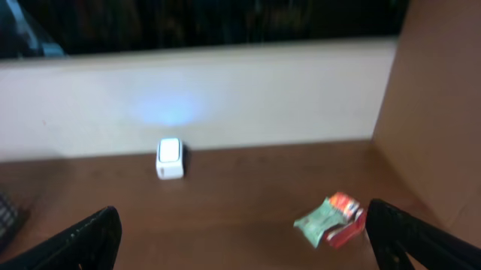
What is the direct line distance between the scanner at [169, 158] and the brown board at [443, 105]? Roughly is fine.
81 cm.
Who's farther from the camera here, the brown board at [443, 105] or the scanner at [169, 158]?
The scanner.
Looking at the scanner at [169, 158], how wide is it? Roughly is fine.
9 cm.
How long is the scanner at [169, 158], measured along its longest visible side? Roughly is fine.
15 cm.
